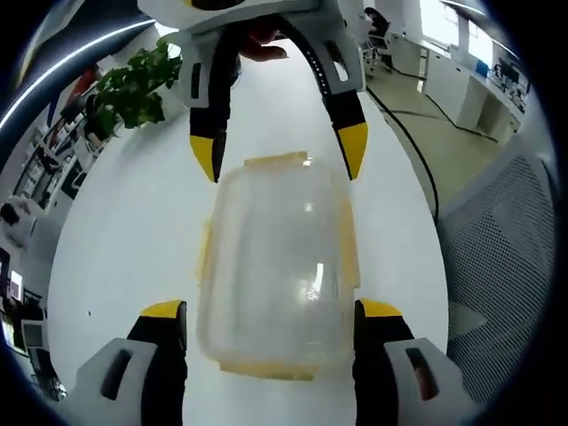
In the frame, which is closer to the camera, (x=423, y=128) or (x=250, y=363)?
(x=250, y=363)

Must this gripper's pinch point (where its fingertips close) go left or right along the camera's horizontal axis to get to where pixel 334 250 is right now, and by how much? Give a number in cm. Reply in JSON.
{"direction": "right", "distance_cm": 6.1}

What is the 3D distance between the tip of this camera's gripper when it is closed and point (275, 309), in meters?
0.063

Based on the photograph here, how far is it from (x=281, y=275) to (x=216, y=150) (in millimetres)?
134

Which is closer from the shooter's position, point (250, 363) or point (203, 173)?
point (250, 363)

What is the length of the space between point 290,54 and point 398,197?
0.810 meters

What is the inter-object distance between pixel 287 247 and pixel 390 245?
0.383 ft

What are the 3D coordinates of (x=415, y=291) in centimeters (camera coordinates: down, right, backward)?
(8.1, 14.5, -14.6)

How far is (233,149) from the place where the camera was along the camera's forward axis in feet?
1.012

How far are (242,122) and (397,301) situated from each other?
1.304 feet

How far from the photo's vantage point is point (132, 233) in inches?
10.69

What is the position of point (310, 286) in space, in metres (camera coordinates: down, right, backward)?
(0.071, 0.032, -0.176)

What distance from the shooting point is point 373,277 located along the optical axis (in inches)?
6.58

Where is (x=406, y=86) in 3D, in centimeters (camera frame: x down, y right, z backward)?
(-188.1, 188.3, -175.7)

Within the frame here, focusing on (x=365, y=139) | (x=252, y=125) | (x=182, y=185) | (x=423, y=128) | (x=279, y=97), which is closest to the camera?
(x=365, y=139)

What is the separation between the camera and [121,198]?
34.3 centimetres

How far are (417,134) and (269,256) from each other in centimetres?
191.6

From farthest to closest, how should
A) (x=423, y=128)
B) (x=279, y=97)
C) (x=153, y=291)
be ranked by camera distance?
(x=423, y=128) → (x=279, y=97) → (x=153, y=291)

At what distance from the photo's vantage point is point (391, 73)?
2.023 metres

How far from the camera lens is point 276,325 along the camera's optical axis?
0.162 metres

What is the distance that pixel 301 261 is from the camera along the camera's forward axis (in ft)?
0.624

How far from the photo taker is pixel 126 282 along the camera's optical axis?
0.224m

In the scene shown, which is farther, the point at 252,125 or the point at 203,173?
the point at 252,125

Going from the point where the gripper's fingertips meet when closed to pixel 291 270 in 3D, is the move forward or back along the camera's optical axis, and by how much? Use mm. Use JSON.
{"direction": "forward", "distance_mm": 63}

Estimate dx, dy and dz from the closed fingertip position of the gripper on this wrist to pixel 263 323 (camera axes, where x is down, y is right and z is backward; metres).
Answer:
(0.057, -0.012, -0.040)

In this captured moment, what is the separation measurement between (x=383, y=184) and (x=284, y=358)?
0.235 m

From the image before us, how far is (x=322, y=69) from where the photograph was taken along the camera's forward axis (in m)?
0.087
